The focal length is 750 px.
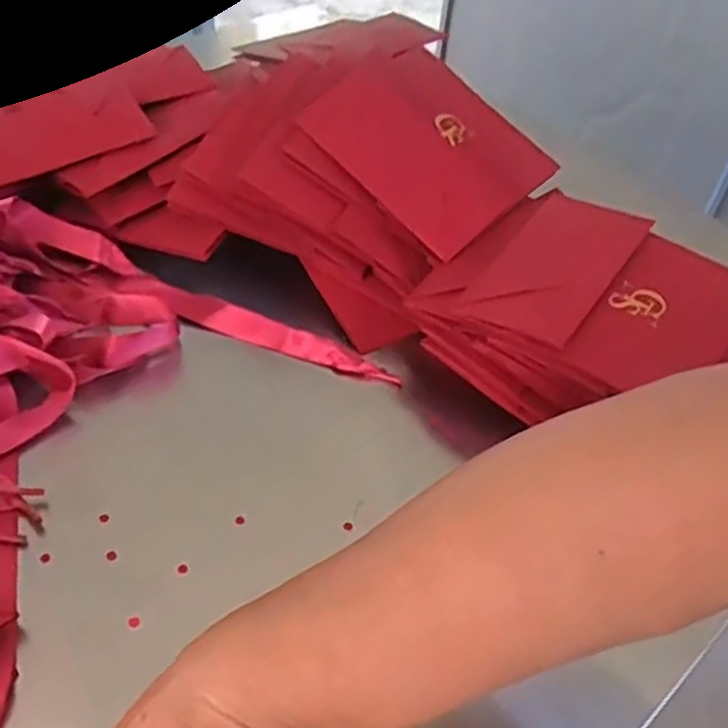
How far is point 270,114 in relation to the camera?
50.8 cm

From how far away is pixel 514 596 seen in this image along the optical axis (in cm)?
22.0

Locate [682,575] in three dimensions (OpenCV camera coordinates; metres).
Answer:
(0.096, 0.064, 0.227)

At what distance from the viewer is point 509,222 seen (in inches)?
19.93

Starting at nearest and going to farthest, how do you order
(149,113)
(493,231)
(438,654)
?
(438,654) → (493,231) → (149,113)

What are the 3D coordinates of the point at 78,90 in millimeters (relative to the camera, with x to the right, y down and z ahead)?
(-220, -211, 579)

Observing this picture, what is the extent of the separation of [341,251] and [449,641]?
0.32 m

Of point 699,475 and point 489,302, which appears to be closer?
point 699,475

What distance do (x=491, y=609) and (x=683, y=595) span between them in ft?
0.20

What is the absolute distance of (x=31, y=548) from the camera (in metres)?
0.37

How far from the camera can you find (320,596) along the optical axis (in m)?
0.22

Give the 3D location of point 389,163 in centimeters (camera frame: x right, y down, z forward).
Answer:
(1.7, -13.4, 50.2)

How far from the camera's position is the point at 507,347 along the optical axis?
1.395 feet

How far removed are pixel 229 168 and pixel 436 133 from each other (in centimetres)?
14.7

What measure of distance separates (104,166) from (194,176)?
0.07 metres

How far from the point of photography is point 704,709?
1090mm

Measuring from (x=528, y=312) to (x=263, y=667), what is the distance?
0.27 metres

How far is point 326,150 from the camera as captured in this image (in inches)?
19.42

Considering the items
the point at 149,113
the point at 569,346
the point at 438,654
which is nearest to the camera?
the point at 438,654

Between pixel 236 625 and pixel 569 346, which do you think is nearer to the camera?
pixel 236 625

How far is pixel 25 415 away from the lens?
1.377ft

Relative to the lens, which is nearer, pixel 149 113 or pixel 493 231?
pixel 493 231

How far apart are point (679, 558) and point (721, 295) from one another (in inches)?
10.80
